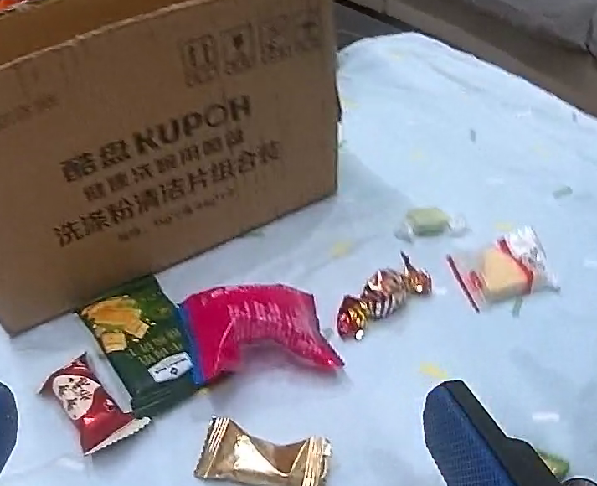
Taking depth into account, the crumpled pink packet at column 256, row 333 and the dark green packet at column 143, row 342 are 6.0 centimeters apart.
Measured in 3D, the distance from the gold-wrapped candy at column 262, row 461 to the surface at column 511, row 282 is 16.5 centimeters.
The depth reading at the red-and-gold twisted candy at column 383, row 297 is 26.0 centimeters.
